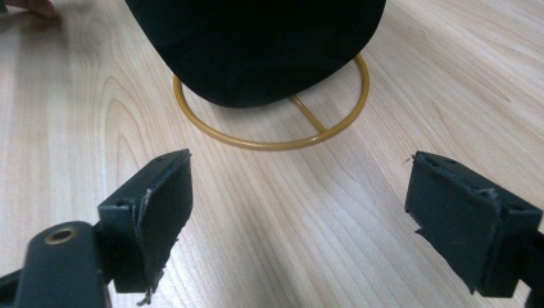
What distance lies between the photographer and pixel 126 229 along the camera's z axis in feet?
0.205

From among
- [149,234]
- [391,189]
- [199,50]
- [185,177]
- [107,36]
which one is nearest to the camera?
[149,234]

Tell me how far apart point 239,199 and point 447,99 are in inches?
7.17

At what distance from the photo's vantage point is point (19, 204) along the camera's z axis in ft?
0.547

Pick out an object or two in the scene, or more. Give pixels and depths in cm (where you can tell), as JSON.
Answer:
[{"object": "ring", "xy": [276, 141]}, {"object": "cap", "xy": [257, 44], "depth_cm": 15.4}]

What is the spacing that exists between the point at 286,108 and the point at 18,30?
271 millimetres

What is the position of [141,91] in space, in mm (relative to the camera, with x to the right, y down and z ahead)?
(-104, -49, 222)

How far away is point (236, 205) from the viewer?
0.553ft

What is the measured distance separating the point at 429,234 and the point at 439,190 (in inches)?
0.59

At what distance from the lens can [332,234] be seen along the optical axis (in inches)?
6.28

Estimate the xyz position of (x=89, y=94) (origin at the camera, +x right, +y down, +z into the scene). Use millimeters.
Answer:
(-145, -47, 220)

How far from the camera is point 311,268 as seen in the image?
149mm

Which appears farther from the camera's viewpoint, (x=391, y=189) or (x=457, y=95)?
(x=457, y=95)

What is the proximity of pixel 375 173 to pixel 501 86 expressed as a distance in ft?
0.492

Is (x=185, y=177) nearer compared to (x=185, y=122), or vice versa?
(x=185, y=177)

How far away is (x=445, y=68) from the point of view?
9.55 inches

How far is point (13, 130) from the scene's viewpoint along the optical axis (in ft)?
0.650

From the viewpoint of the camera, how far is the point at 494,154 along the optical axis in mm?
192
